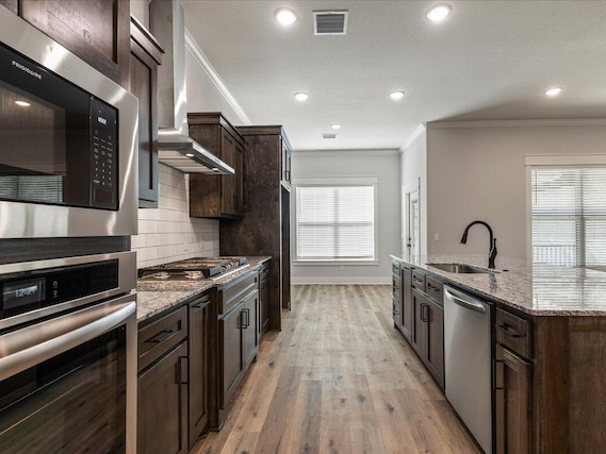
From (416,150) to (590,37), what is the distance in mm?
3291

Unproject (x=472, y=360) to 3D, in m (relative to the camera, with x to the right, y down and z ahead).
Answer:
(0.95, 0.75, 2.00)

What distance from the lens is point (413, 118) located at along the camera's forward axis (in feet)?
18.2

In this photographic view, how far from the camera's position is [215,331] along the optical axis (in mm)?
2219

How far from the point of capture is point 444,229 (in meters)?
5.71

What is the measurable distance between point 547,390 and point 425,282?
5.26 ft

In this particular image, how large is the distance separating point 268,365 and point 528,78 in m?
4.21

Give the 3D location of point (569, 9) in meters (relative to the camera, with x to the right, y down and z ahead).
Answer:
(2.08, -1.71, 2.76)

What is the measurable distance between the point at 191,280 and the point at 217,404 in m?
0.78

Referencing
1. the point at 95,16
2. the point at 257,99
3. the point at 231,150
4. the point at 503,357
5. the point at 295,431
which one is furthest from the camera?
the point at 257,99

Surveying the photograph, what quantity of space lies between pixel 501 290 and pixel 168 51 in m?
2.59

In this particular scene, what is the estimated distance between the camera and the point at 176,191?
3.07m

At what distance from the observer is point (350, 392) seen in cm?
272

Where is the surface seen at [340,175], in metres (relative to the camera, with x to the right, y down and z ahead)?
(0.81, -1.11, 7.80)

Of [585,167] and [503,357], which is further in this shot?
[585,167]

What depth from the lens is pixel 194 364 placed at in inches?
77.5

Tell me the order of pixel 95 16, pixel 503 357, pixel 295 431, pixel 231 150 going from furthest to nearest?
1. pixel 231 150
2. pixel 295 431
3. pixel 503 357
4. pixel 95 16

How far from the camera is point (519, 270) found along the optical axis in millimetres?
2790

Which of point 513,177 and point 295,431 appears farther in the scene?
point 513,177

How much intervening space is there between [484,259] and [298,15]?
2937 millimetres

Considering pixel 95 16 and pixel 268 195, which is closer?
pixel 95 16

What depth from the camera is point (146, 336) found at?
1407 mm

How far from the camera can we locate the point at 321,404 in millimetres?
2556
